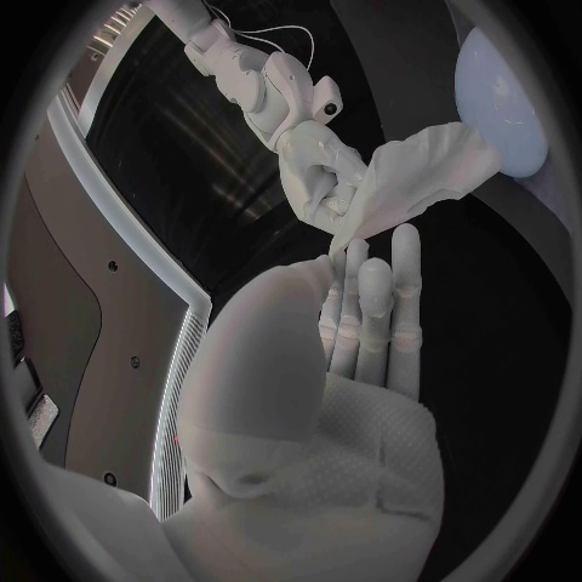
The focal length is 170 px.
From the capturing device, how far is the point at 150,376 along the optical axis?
82.6cm

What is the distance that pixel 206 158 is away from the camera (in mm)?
874

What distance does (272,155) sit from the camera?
947 millimetres

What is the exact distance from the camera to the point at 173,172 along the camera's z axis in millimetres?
859

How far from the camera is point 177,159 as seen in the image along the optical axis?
818 millimetres

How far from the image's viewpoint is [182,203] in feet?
3.27

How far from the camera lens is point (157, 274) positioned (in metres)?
1.05

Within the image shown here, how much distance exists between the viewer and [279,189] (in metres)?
1.09

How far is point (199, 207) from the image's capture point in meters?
1.05

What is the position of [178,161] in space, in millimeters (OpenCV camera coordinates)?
(-779, -717, 830)
